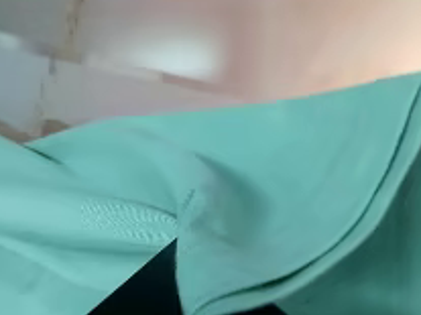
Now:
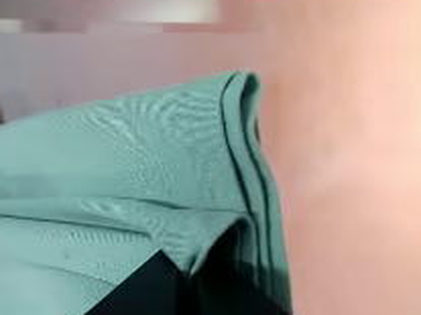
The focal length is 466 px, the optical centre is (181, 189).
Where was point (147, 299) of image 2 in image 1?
on the gripper
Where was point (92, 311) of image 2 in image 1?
on the gripper
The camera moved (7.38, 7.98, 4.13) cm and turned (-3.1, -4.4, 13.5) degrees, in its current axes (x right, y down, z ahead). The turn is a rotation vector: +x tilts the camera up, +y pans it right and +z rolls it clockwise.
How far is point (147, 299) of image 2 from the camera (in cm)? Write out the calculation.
Match in image 1: it moves with the camera, so can't triangulate
Depth ≈ 13.9 cm
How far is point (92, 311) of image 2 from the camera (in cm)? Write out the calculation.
Match in image 1: it moves with the camera, so can't triangulate
Depth ≈ 13.1 cm
